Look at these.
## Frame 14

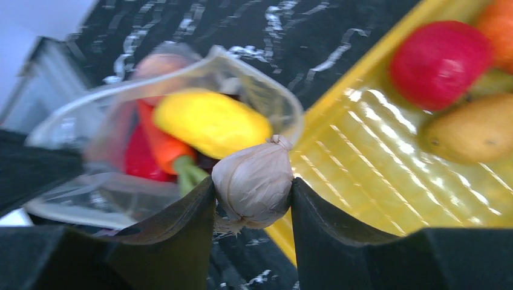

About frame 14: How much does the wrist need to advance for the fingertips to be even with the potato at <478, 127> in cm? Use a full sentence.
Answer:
The fingertips would draw level with the potato at <478, 127> after a forward move of 7.3 centimetres.
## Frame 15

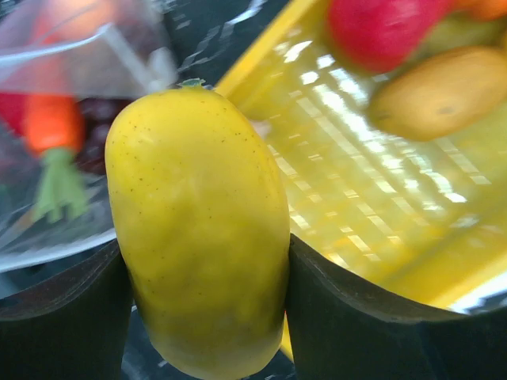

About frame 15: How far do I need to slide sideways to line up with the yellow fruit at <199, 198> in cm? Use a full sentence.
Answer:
In the left-right direction, the yellow fruit at <199, 198> is displaced from the claw by 0.4 centimetres to the right.
